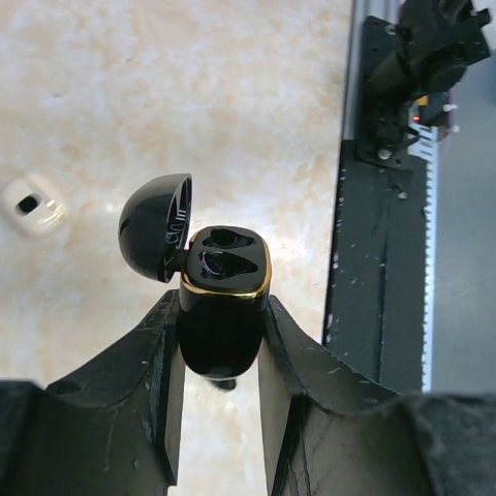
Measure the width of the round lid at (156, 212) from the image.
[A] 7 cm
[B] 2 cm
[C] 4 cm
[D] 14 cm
[B] 2 cm
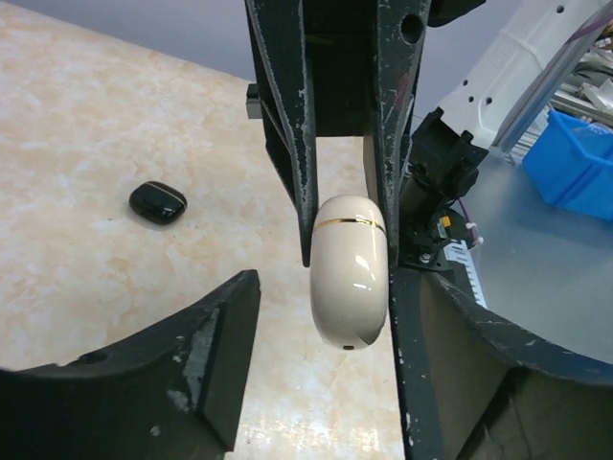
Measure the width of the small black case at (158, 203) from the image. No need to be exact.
5 cm
